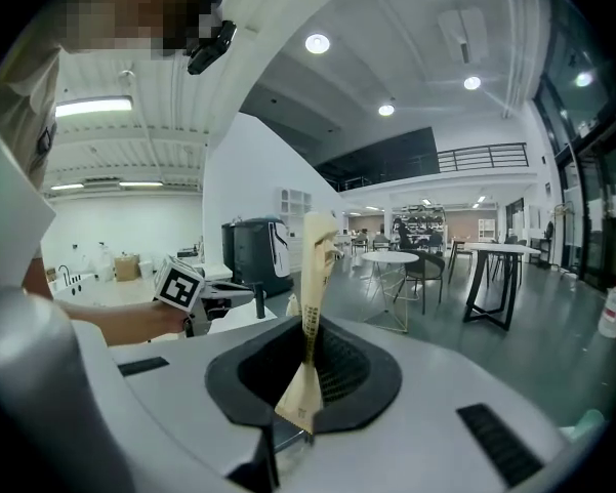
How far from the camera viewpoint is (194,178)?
11.662 ft

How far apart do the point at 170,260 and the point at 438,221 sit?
651.9 cm

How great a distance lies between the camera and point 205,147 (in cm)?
206.5

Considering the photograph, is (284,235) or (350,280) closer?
(284,235)

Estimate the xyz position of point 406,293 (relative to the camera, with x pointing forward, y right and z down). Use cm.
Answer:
(190.7, 137.7, 67.3)

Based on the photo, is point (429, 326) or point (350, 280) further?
point (350, 280)

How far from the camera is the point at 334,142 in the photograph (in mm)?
6900

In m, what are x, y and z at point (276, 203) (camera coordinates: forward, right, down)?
(3.421, -0.733, -0.989)

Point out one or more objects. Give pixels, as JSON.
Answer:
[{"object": "thin tan strip", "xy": [316, 278]}]

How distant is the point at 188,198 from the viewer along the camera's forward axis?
4.08m

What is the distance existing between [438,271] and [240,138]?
4071mm

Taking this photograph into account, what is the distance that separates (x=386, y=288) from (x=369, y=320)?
3.350 ft

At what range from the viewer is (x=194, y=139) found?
1889 millimetres

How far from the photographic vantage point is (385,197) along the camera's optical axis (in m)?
5.71

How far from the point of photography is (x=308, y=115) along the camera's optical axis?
5420 mm

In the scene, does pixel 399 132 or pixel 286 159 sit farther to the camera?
pixel 399 132

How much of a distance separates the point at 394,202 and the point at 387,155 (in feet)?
8.09

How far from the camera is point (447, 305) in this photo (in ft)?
4.67
